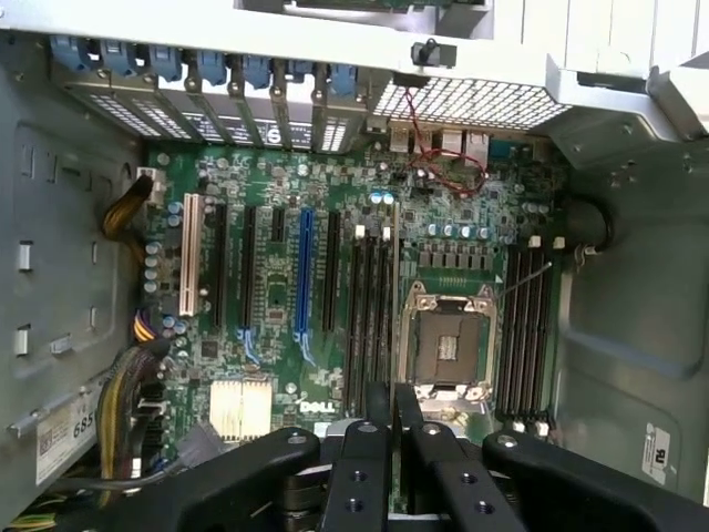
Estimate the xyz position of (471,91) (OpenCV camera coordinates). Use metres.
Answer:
(0.057, -0.087, 0.211)

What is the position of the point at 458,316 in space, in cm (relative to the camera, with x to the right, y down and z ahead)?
(8.4, 3.6, 34.9)

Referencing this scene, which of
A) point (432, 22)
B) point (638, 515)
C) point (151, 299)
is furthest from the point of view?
point (432, 22)

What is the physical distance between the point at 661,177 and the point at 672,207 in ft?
0.064

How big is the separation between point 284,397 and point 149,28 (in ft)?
0.838

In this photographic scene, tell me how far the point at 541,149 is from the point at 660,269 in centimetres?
13.3

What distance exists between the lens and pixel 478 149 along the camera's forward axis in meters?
0.314

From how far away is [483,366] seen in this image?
0.354 m

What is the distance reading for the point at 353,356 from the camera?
1.111ft

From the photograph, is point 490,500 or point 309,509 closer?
point 490,500

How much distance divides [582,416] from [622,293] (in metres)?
0.103

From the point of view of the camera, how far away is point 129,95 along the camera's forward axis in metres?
0.219

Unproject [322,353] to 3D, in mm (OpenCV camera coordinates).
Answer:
(-24, 63, 338)

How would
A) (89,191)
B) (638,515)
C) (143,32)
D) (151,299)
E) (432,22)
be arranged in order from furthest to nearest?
(432,22) → (151,299) → (89,191) → (143,32) → (638,515)

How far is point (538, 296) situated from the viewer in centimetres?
35.4

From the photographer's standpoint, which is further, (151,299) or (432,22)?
(432,22)

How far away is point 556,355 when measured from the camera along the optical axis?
360 millimetres

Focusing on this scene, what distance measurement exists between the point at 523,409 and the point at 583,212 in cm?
16.6

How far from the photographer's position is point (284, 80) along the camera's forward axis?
21.6cm

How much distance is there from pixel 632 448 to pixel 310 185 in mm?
283

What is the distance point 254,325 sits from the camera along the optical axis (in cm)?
33.1

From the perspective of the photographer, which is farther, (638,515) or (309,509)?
(309,509)

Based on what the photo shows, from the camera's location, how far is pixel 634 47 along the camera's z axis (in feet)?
1.234
